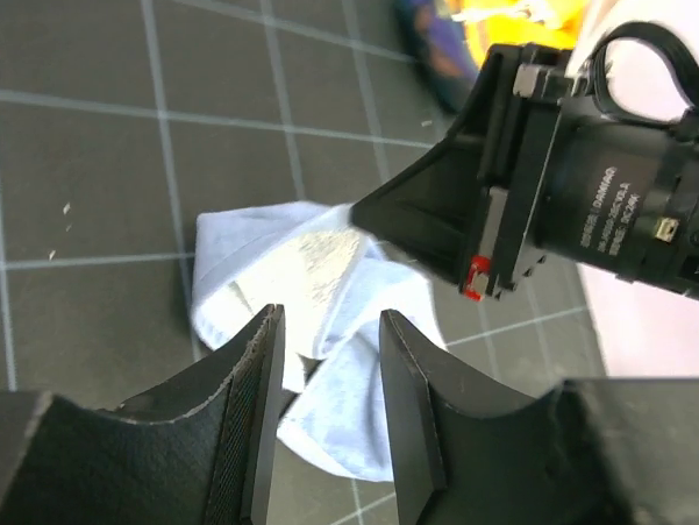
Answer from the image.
How far is the spot at pixel (416, 399) from the spot at pixel (227, 332), in cm? Format: JSON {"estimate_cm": 24.4}
Let me know the depth of the spot at pixel (457, 248). I need it in cm. Format: JSON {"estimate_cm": 21.0}
Depth-wise, the spot at pixel (416, 399) or the spot at pixel (370, 341): which comes first? Format: JSON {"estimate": "spot at pixel (416, 399)"}
Find the distance between the spot at pixel (349, 510) and the camera. I need it in cm. Format: JSON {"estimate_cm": 35.3}
distance from camera to the spot at pixel (282, 472), in cm? Format: JSON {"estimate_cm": 32.6}
